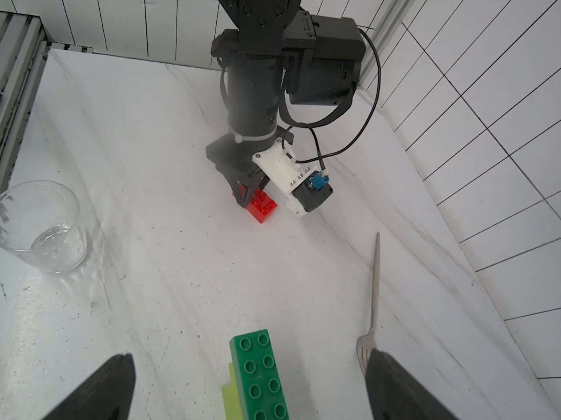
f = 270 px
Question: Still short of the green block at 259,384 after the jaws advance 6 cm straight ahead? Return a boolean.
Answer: true

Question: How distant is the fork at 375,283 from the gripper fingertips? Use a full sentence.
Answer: The distance from the fingertips to the fork at 375,283 is 0.357 m.

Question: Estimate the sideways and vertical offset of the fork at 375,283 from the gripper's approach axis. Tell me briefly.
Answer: Move 0.185 m to the right and 0.172 m down.

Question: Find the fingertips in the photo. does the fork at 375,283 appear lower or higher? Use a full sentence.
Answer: The fork at 375,283 is higher in the photo.

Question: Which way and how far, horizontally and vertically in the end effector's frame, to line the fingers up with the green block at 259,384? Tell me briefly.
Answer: Go 0.007 m to the right and 0.121 m down.

